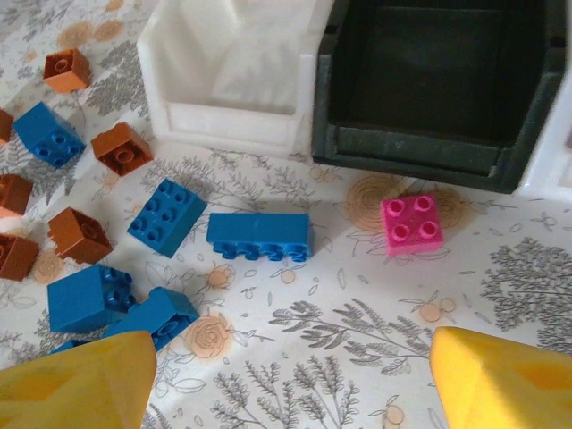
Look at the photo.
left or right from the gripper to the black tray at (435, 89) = right
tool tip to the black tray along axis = 20.3 cm
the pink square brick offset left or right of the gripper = right by 7.4 cm
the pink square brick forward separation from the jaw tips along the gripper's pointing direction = 11.3 cm
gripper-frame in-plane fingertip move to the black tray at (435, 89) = right by 11.0 cm / up by 4.7 cm
